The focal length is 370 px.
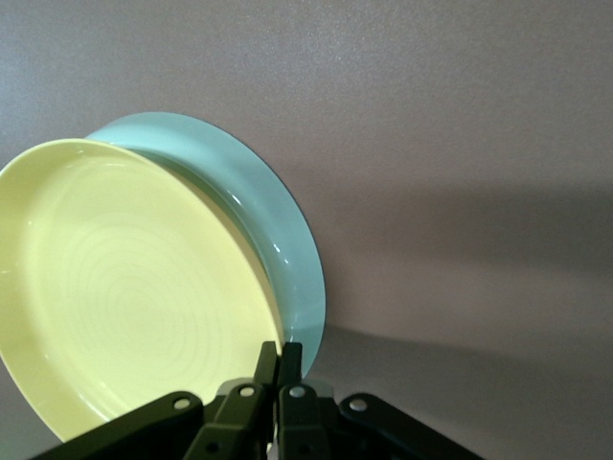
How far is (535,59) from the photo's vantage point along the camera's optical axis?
5.02 inches

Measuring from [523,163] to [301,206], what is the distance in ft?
0.299

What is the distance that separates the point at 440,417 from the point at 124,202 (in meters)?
0.184

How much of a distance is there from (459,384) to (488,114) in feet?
0.384

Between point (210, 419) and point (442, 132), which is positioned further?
point (442, 132)

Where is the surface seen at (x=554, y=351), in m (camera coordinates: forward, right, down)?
(0.150, 0.100, 0.049)

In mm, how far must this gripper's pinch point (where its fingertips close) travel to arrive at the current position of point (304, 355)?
22

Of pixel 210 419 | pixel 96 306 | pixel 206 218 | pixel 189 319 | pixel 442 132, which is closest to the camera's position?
pixel 210 419

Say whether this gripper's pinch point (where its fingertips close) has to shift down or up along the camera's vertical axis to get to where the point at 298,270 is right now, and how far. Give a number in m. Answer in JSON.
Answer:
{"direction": "up", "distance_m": 0.041}

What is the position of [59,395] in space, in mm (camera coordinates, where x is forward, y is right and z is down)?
(217, -148, 97)

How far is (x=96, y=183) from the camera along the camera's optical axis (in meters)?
0.181

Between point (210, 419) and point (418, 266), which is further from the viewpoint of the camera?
point (418, 266)

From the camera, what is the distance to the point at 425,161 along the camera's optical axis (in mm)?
148

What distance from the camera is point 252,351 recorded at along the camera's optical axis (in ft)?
0.578

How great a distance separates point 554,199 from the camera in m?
0.136

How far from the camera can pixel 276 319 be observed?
152mm

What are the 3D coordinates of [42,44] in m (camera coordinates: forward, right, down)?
(0.199, -0.144, -0.101)

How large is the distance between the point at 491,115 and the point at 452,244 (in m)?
0.052

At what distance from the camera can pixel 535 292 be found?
147mm

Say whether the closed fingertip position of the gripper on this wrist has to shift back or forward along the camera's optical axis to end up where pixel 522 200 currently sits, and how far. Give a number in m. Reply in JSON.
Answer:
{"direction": "back", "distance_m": 0.024}

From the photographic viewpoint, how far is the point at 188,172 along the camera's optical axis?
0.175m

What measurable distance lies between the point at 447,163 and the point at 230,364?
0.138m

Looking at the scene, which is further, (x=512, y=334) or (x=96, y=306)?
(x=96, y=306)

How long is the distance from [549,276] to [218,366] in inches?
6.11

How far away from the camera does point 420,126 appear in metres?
0.146

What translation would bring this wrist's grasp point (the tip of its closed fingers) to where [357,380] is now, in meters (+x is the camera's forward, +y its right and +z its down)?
(0.021, 0.035, 0.015)

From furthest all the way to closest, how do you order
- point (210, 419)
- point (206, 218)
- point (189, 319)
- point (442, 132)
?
1. point (189, 319)
2. point (206, 218)
3. point (442, 132)
4. point (210, 419)
